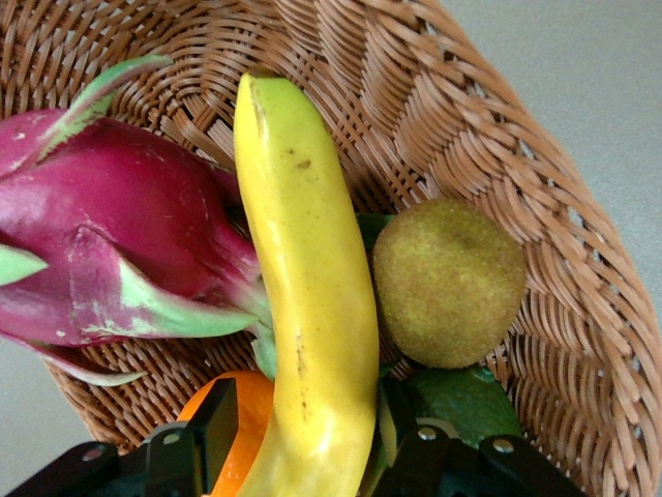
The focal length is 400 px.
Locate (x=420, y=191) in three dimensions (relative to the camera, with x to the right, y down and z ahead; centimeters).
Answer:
(4.0, -2.7, 18.3)

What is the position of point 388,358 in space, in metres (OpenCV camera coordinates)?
(0.023, 0.046, 0.171)

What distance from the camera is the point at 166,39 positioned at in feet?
0.672

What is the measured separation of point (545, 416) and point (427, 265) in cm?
8.3

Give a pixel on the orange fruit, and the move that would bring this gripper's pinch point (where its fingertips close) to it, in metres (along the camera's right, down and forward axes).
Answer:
(250, 412), offset (-0.025, 0.011, 0.010)

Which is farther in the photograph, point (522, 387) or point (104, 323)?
point (522, 387)

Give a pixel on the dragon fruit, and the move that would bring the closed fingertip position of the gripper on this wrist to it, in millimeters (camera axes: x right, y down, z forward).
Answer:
[125, 238], offset (-61, -64, -27)

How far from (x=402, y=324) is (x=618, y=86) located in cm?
13.0

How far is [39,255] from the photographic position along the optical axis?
0.132m

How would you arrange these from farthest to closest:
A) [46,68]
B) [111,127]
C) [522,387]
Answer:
[46,68] > [522,387] > [111,127]

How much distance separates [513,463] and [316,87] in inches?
6.62

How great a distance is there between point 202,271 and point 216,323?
0.021 m

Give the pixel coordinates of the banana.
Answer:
(305,260)

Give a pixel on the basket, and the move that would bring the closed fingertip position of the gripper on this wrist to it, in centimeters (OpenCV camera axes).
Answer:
[517, 155], offset (6.7, -8.8, -4.2)

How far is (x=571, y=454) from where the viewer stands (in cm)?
14.1

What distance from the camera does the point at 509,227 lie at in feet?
0.460

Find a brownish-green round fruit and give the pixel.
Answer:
(447,283)

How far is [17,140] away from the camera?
0.137m

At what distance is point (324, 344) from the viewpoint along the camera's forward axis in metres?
0.130

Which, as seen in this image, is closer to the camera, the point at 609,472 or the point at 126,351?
the point at 609,472

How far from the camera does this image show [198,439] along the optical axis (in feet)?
0.389

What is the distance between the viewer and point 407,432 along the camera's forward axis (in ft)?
0.377
